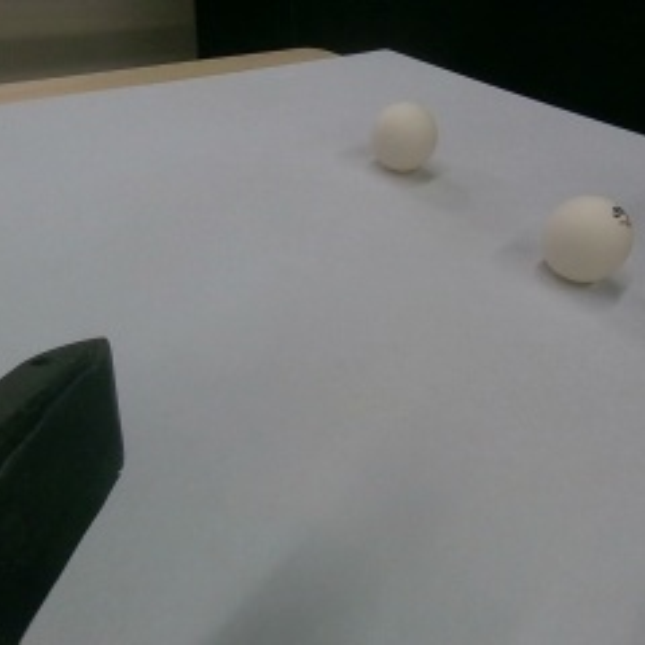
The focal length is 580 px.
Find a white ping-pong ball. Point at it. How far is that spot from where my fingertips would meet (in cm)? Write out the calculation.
Where the fingertips would meet: at (386, 356), depth ≈ 11.2 cm
White ping-pong ball: at (587, 235), depth ≈ 25.4 cm
Ahead = object depth - fingertip depth = 25.4 - 11.2 = 14.2 cm
Right of the fingertips ≈ 10.2 cm
Down from the fingertips ≈ -4.4 cm
Total distance = √(ahead² + right² + down²) = √(14.2² + 10.2² + (-4.4)²) = 18.0 cm
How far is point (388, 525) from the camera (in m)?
0.159
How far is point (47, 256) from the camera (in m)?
0.237
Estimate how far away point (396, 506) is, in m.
0.164
